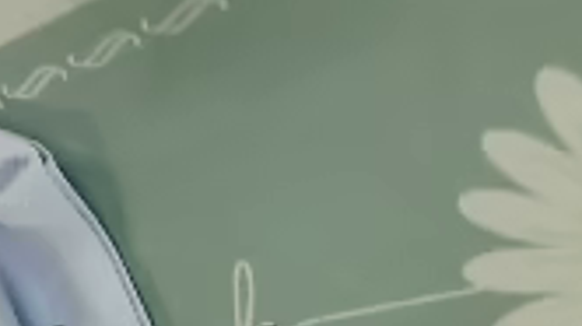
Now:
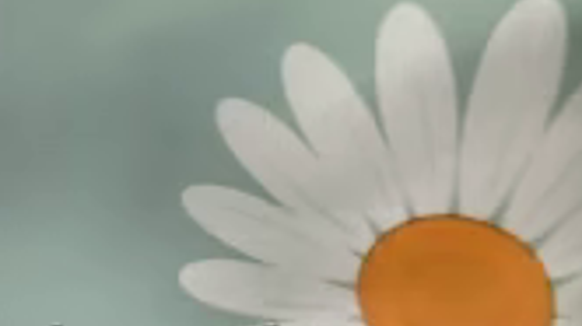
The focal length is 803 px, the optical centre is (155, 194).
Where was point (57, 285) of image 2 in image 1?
[320, 187]
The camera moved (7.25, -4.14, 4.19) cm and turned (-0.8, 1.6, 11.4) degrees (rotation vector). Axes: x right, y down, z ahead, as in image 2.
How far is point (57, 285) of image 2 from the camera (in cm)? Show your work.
Match in image 1: (320, 187)
Lens distortion: small
Without the rotation = (320, 187) rotated by (0.8, -1.6, -11.4) degrees = (291, 146)
Parallax in x = 291 - 57 = 234 px
Pixels from centre = 291 - 155 = 136 px
Depth = (focal length * move right - pixels from centre * move ahead) / parallax = (803 * 7.25 - 136 * 4.19) / 234 = (5821.75 - 569.84) / 234 = 5251.91 / 234 = 22.4 cm
